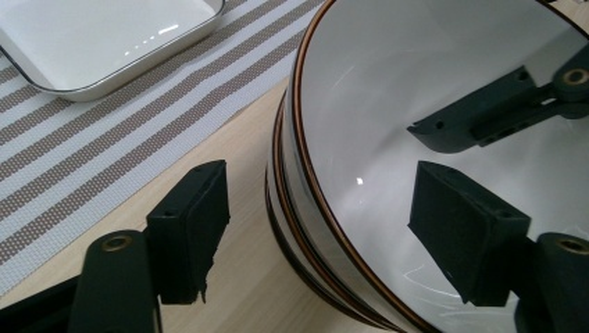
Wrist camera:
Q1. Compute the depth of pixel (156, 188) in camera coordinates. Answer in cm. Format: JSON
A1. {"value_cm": 18.6}

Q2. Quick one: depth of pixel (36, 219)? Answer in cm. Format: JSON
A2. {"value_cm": 17.1}

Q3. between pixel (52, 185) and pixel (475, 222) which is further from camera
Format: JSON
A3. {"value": "pixel (52, 185)"}

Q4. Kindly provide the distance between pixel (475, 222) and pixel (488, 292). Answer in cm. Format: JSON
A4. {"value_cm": 1.7}

